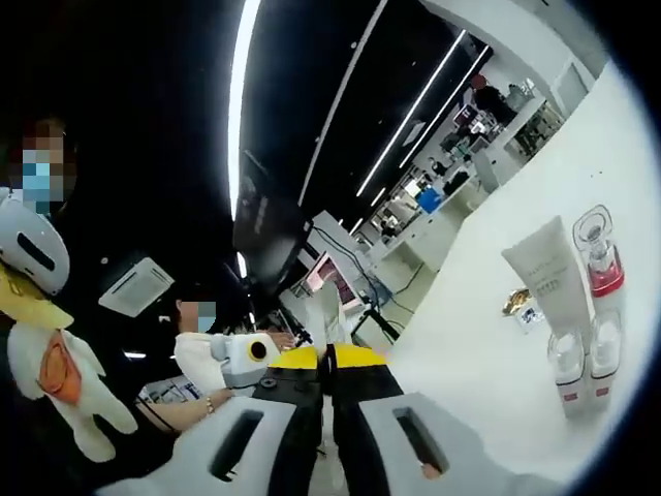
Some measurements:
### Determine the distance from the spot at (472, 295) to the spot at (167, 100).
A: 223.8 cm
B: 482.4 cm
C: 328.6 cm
A: 223.8 cm

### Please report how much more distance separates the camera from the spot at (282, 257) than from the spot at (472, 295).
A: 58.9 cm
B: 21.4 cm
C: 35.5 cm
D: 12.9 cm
C: 35.5 cm

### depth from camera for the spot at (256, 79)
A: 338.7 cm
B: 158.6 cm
B: 158.6 cm

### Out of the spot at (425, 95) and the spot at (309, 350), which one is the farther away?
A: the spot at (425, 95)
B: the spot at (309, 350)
A: the spot at (425, 95)

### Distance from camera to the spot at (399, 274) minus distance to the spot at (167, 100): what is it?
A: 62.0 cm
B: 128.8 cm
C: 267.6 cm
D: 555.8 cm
C: 267.6 cm

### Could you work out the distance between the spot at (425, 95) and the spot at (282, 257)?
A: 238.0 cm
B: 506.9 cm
B: 506.9 cm

